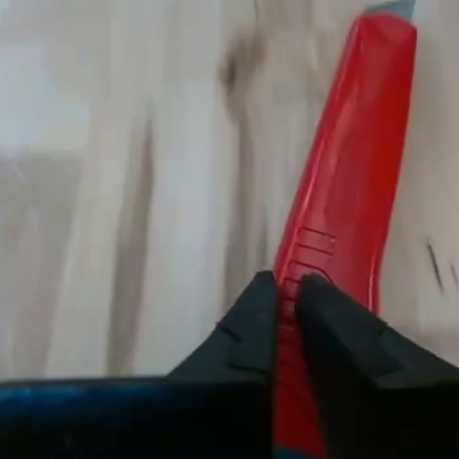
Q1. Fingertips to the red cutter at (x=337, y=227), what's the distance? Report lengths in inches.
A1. 0.9

